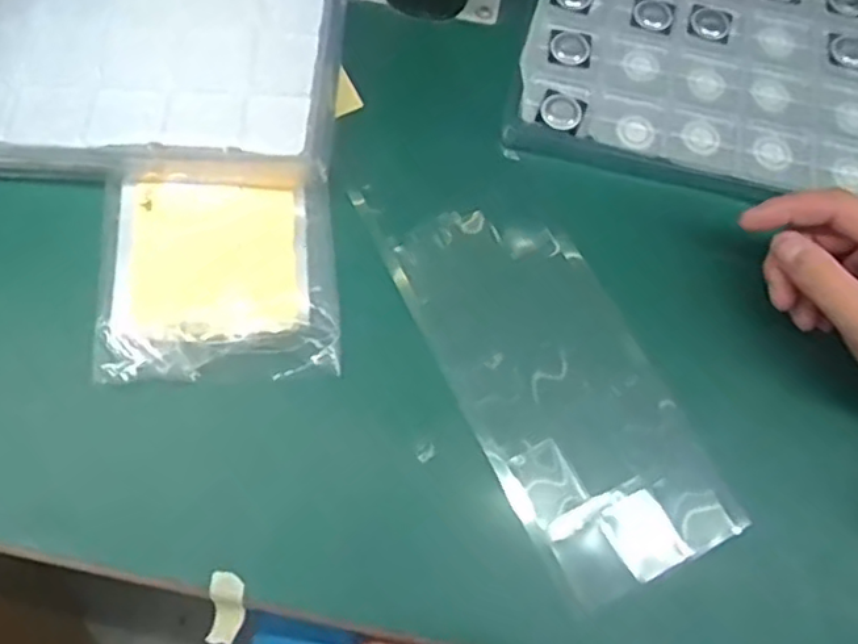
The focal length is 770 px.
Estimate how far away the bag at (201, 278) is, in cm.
40.5
